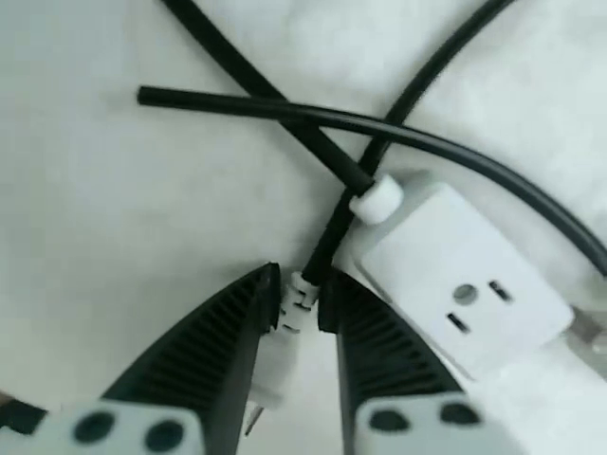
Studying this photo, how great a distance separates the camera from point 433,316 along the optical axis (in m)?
0.117

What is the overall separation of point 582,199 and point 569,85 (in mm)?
31

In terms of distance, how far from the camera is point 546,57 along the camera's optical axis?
4.15 inches

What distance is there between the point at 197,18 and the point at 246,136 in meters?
0.029

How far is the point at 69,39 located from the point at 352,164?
0.075 metres

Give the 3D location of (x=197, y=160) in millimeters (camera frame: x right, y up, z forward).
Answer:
(-31, 18, 115)

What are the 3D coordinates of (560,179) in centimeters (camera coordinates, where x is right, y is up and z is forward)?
(6.7, 1.3, 11.6)

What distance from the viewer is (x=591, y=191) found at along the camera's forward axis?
0.117 m

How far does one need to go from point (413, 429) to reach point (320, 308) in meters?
0.052

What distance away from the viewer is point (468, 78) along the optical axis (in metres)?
0.107

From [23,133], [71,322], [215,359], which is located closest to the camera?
[215,359]

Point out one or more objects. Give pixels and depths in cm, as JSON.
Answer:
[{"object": "socket", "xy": [465, 285], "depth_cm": 11.5}, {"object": "plug", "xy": [289, 318], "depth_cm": 13.0}]

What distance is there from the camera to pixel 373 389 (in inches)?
3.30

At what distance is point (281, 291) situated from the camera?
130mm

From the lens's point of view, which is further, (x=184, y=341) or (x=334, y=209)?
(x=334, y=209)

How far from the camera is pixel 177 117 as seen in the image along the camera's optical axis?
0.111m

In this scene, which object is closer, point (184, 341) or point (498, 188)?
point (184, 341)

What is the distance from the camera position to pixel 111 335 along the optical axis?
13.6cm
